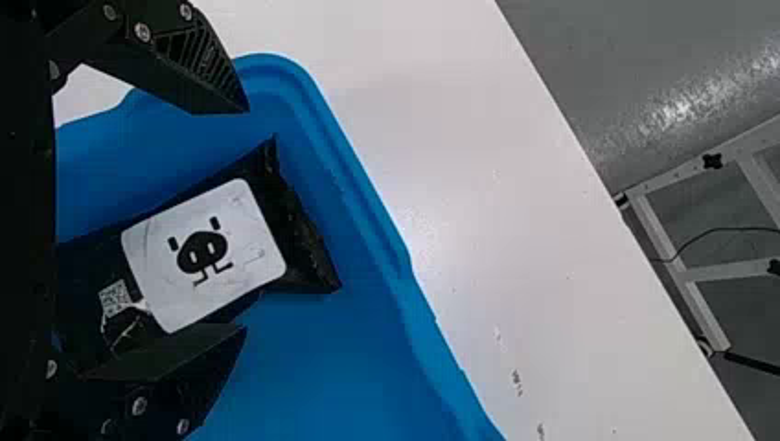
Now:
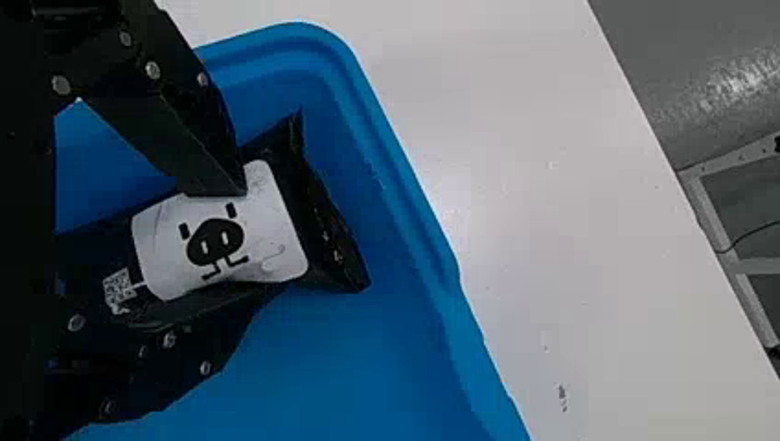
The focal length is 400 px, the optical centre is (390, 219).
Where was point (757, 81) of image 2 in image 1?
[685, 108]
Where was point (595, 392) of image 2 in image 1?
[546, 378]
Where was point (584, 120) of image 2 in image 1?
[522, 137]
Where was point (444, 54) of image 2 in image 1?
[396, 82]
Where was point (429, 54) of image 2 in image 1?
[383, 82]
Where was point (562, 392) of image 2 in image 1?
[516, 377]
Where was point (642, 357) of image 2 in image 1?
[586, 344]
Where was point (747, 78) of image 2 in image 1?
[677, 105]
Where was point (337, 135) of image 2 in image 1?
[302, 150]
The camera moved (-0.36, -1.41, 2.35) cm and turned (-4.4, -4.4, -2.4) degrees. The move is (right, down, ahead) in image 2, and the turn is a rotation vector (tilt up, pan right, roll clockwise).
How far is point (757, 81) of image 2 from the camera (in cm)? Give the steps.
In image 1: (685, 108)
Lens distortion: small
Without the rotation = (685, 108) rotated by (4.4, 4.4, 2.4) degrees = (749, 80)
Parallax in x = 749 - 757 = -8 px, too small to triangulate
Depth by eye: about 128.9 cm
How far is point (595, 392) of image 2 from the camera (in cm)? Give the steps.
In image 1: (546, 378)
Lens distortion: small
Without the rotation = (546, 378) rotated by (4.4, 4.4, 2.4) degrees = (571, 355)
Parallax in y = 355 - 392 = -37 px
Pixels from centre = 355 - 219 = 136 px
Depth = (focal length * move down - pixels from centre * move ahead) / parallax = (400 * (-1.41) - 136 * 2.35) / (-37) = (-564 - 319.6) / (-37) = -883.6 / (-37) = 23.9 cm
